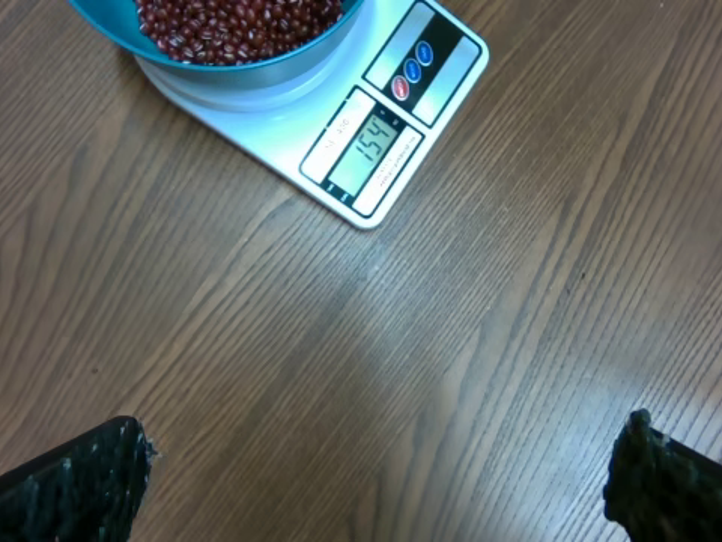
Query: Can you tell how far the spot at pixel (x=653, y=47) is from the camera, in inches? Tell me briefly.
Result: Measured from the camera, the spot at pixel (x=653, y=47) is 14 inches away.
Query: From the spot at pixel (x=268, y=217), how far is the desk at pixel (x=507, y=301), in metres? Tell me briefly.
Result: Between the spot at pixel (x=268, y=217) and the desk at pixel (x=507, y=301), the distance is 0.17 metres.
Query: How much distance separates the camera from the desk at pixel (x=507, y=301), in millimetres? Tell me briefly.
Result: The z-distance from the camera to the desk at pixel (x=507, y=301) is 329 millimetres.
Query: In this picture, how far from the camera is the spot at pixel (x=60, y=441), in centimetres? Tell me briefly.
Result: Looking through the camera, the spot at pixel (x=60, y=441) is about 31 centimetres away.
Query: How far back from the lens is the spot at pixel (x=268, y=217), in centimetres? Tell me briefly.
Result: Relative to the camera, the spot at pixel (x=268, y=217) sits at a depth of 33 centimetres.
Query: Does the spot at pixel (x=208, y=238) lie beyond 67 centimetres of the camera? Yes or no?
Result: no
